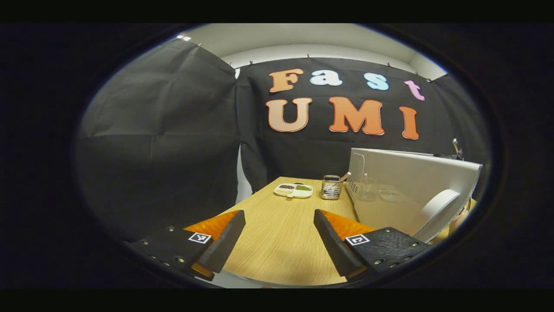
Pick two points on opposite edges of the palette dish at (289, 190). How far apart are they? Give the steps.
Real size: about 16.8 cm
Edge pixels: (274, 189), (312, 191)
Size in pixels = sqrt((312 - 274)^2 + (191 - 189)^2) = 38 px
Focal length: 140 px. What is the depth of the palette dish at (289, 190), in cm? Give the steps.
Depth = focal length * real size / size in pixels = 140 * 16.8 / 38 = 61.9 cm
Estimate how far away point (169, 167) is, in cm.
52.0
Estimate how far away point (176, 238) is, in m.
0.061
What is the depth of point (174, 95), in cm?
51.7
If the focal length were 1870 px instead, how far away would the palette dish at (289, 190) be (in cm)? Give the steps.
Depth = focal length * real size / size in pixels = 1870 * 16.8 / 38 = 826.7 cm
